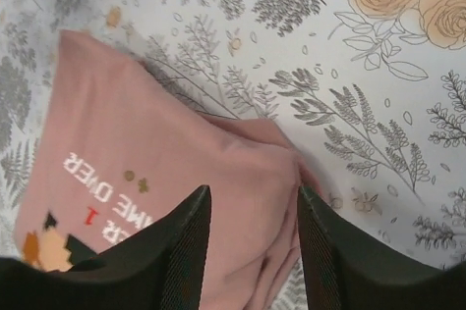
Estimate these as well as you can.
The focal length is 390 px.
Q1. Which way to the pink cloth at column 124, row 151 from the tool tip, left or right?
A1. left

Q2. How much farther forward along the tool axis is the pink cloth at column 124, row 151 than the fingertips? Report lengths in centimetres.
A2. 8.5

